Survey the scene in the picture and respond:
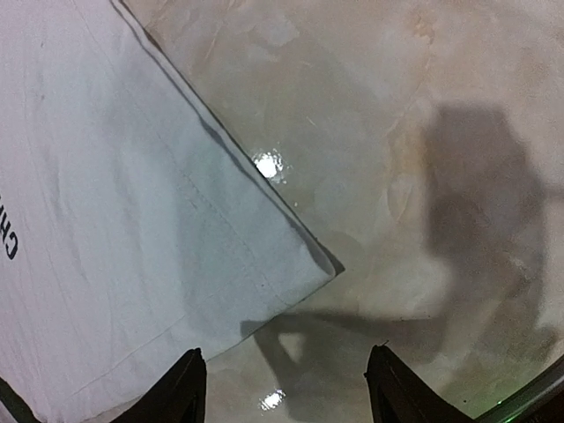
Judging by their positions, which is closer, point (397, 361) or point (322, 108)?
point (397, 361)

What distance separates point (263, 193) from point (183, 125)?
0.145ft

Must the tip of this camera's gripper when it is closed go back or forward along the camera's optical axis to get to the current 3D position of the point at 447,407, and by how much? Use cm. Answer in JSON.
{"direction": "back", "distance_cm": 4.0}

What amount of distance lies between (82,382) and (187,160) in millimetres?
198

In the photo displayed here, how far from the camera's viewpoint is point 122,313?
0.459 ft

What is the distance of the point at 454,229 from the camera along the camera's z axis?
0.315 feet

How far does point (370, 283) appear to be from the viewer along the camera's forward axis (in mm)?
106

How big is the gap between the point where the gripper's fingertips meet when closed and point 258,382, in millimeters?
44

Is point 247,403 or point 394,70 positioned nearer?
point 394,70

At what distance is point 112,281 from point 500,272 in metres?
0.180

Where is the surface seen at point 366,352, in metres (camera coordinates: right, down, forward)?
(0.034, 0.058, 0.110)

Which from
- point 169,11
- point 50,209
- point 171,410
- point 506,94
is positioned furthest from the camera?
point 50,209

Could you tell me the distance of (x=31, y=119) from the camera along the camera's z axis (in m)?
0.145

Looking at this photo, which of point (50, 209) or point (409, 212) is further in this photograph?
point (50, 209)

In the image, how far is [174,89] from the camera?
115 mm

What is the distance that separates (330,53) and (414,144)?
4.4 centimetres

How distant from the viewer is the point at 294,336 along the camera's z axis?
117 millimetres

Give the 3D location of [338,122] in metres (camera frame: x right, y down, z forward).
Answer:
(0.019, -0.031, 0.101)

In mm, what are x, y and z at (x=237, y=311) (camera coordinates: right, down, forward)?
(-19, 43, 121)

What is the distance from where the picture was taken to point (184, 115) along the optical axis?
115 mm

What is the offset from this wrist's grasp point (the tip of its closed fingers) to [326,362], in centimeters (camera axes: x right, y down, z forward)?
(1.7, 1.2, 2.2)

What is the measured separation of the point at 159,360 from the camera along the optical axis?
138mm

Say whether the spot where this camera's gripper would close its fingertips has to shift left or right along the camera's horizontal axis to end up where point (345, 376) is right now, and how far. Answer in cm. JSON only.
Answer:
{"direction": "right", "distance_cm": 2.5}

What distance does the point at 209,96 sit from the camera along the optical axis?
11.2 centimetres

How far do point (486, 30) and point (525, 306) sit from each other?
0.110 meters

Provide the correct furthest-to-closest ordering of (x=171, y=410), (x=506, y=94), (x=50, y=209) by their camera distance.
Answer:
(x=50, y=209), (x=506, y=94), (x=171, y=410)

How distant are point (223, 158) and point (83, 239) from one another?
0.099 metres
